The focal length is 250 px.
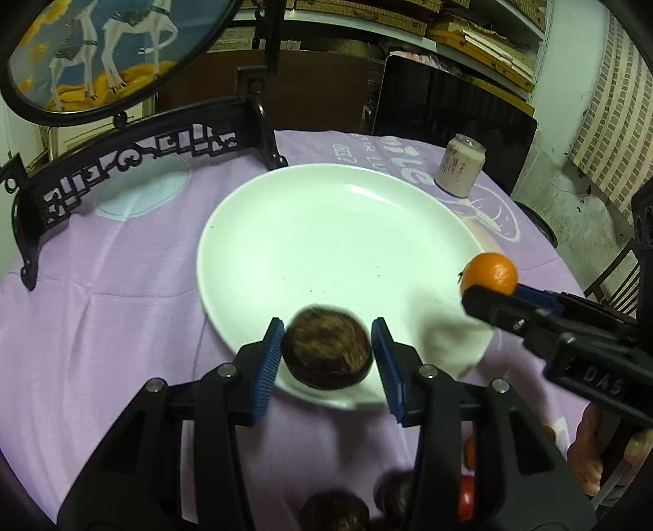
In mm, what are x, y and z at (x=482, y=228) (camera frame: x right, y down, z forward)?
(222, -43, 307)

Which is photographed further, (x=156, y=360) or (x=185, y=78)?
(x=185, y=78)

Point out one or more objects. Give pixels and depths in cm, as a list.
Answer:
- dark brown fruit [326,351]: 9.9 cm
- white plate [326,228]: 24.8 cm
- carved black stand [135,163]: 22.7 cm
- can [458,165]: 31.9 cm

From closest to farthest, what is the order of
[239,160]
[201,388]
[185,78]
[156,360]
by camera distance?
[201,388]
[156,360]
[239,160]
[185,78]

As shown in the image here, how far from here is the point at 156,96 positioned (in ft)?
2.048

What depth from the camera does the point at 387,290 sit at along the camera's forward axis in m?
0.208

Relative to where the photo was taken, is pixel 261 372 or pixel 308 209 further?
pixel 308 209

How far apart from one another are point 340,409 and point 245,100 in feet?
1.134

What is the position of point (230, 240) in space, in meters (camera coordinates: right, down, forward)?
(-0.080, -0.016, 0.200)

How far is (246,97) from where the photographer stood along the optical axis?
0.860 feet

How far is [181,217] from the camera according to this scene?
0.238 metres

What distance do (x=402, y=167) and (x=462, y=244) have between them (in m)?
0.203

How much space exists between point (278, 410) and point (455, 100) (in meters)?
1.152

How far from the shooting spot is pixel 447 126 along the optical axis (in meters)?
0.886

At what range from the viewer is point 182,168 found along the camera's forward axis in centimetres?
29.8

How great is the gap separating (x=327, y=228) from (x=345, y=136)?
268 millimetres

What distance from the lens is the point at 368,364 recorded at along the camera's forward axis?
10.3 centimetres

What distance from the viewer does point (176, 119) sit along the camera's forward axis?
0.226m
